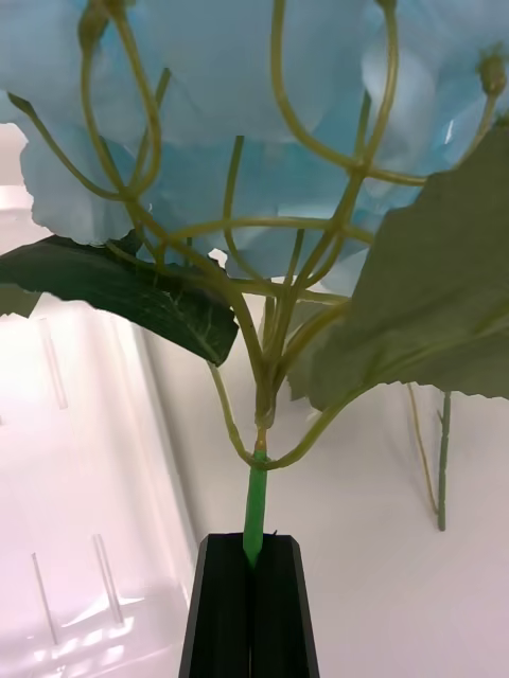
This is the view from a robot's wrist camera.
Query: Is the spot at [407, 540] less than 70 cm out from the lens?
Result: yes
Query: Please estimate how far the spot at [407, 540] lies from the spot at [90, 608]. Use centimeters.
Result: 27.7 cm
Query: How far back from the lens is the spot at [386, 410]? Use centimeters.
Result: 38.1 cm
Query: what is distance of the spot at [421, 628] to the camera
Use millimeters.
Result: 378 mm
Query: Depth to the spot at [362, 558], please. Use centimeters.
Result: 37.1 cm
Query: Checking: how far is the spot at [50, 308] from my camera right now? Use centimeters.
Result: 32.9 cm
